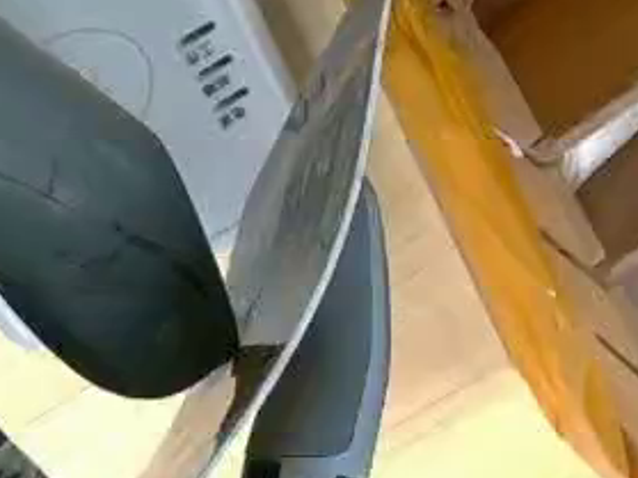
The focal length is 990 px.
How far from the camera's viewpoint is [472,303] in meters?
0.312

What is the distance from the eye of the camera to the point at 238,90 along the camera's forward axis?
8.52 inches

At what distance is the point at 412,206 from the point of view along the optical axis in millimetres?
287

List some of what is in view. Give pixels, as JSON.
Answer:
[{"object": "thin card", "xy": [296, 248]}]

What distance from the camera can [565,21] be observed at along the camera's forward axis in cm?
21.2

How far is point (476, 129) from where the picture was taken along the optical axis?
0.664 ft

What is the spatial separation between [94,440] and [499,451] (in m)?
0.146

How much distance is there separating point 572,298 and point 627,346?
1.7cm

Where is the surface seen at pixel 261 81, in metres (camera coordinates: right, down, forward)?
(-0.013, -0.033, 0.217)

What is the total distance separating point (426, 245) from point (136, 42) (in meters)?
0.121

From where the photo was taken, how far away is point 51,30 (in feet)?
0.646

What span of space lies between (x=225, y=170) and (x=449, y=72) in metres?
0.054

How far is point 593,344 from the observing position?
0.213 m

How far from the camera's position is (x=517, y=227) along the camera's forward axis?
217 mm

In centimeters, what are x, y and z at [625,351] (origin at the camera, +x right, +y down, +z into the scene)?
(5.9, 2.2, 19.8)
